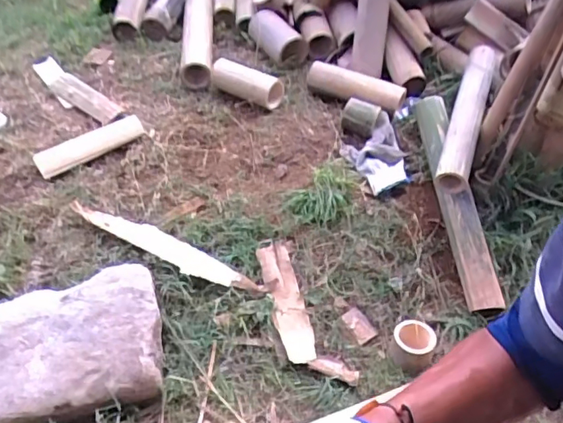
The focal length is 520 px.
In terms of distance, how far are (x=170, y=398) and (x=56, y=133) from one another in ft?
1.93

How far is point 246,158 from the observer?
98.9cm

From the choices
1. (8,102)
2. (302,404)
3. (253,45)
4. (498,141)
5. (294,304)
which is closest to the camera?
(302,404)

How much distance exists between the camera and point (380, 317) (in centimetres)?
83.5

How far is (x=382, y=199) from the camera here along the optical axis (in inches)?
36.98

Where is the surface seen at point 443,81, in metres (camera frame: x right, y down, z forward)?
(0.343, -0.274, 1.105)

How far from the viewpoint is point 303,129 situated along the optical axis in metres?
1.02

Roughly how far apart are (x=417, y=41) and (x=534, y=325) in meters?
0.84

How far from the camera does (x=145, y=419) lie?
0.73 meters

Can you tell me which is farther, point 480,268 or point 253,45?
point 253,45

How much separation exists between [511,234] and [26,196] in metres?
0.84

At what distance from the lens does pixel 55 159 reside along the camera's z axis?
0.94 metres

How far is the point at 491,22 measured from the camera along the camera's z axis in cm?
108.9

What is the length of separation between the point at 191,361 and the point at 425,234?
17.59 inches

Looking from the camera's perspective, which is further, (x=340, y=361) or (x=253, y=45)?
(x=253, y=45)

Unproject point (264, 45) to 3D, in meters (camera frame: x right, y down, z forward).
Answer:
(-0.040, -0.395, 1.244)

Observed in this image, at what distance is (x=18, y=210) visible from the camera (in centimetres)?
89.6

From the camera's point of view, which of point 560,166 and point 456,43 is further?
point 456,43

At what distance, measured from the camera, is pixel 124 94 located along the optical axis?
1123 millimetres

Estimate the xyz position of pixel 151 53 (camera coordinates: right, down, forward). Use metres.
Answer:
(-0.311, -0.379, 1.254)

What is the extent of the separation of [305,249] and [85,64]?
71.9 cm

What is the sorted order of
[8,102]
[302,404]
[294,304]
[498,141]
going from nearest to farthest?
1. [302,404]
2. [294,304]
3. [498,141]
4. [8,102]

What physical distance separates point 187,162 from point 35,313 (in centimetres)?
37.3
